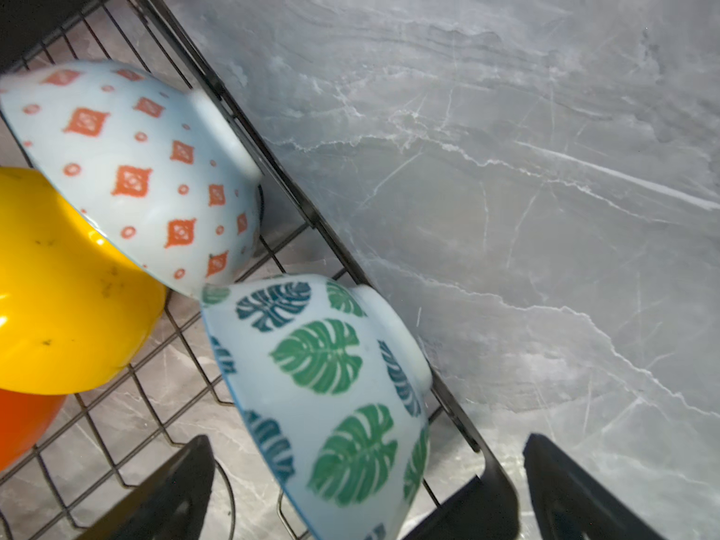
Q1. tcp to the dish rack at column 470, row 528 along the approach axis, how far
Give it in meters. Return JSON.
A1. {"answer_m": 0.016}

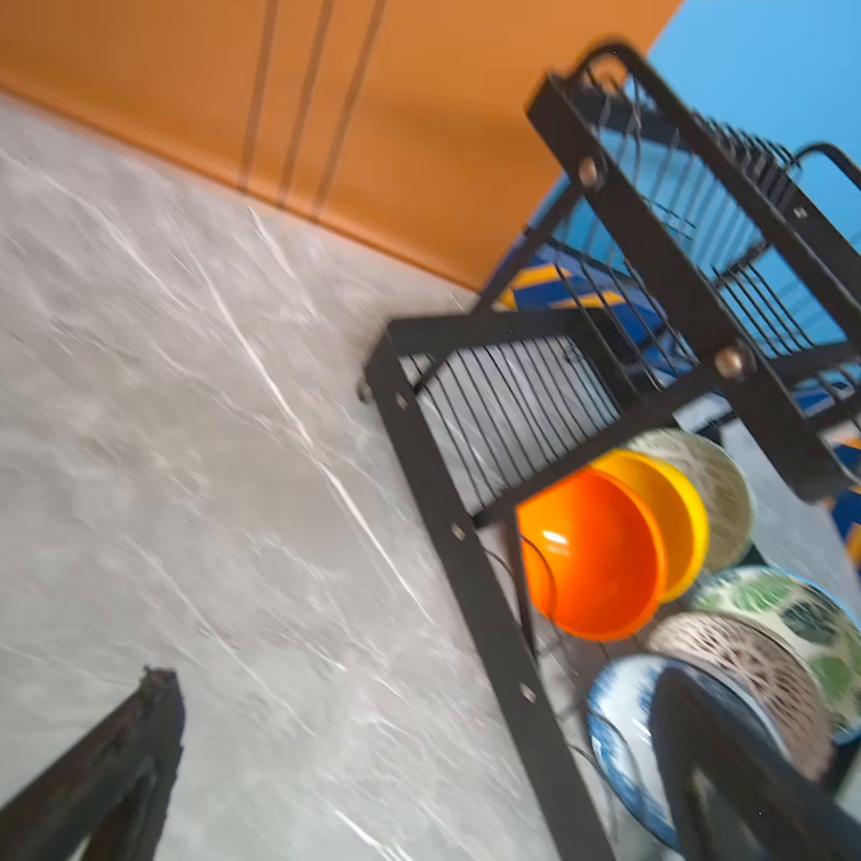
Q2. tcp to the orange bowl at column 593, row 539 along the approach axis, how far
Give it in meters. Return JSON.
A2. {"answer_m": 0.219}

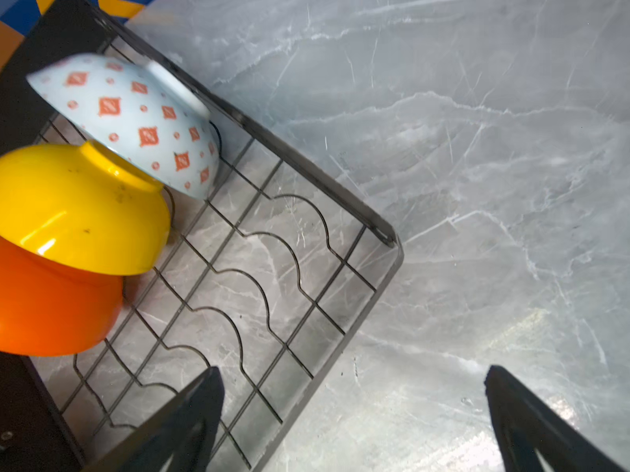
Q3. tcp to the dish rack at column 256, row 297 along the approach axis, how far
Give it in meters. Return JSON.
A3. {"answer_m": 0.119}

